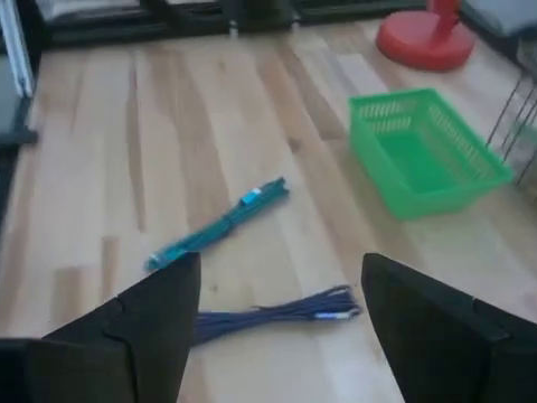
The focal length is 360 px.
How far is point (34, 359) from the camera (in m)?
0.035
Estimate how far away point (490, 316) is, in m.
0.067
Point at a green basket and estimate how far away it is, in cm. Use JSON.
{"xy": [426, 151], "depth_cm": 44.1}
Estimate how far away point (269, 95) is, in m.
0.513
